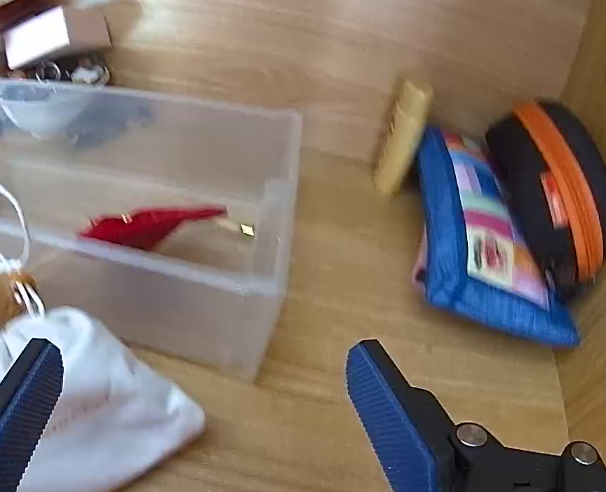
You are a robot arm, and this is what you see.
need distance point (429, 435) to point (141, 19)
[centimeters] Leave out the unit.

39.9

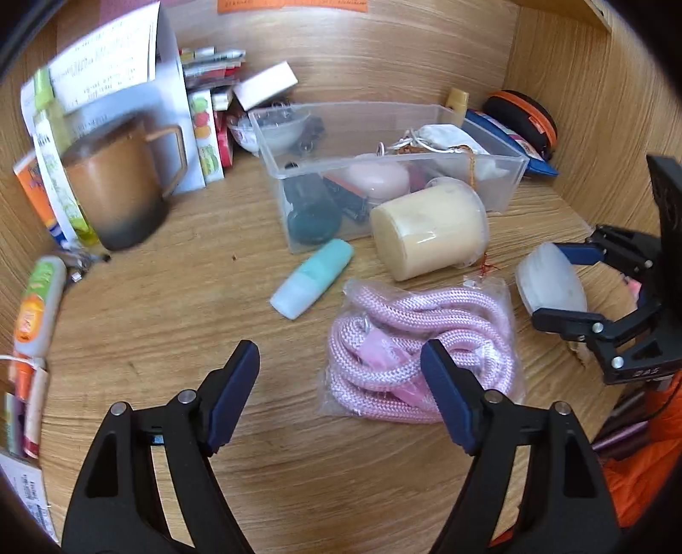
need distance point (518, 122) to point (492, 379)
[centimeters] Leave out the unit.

43.1

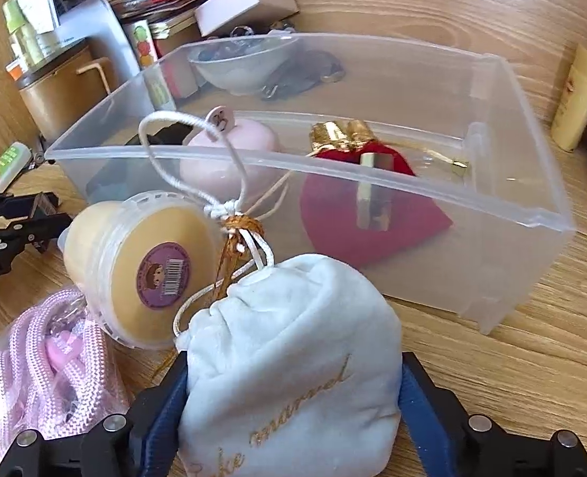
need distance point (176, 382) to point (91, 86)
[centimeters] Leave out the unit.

31.6

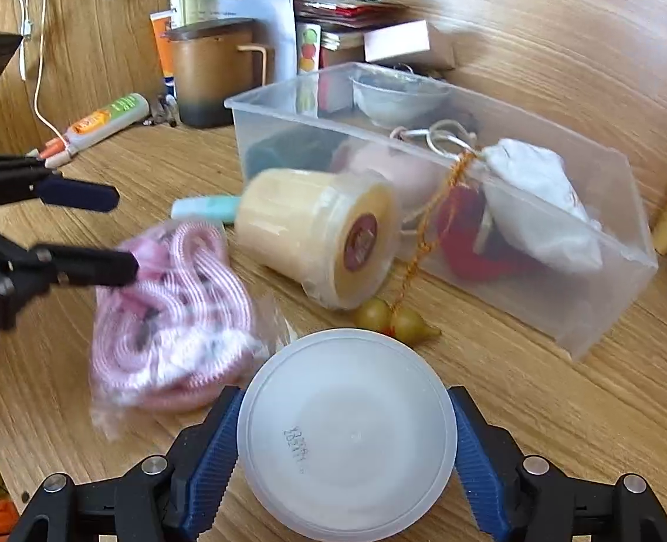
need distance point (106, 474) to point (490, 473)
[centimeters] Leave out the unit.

14.9

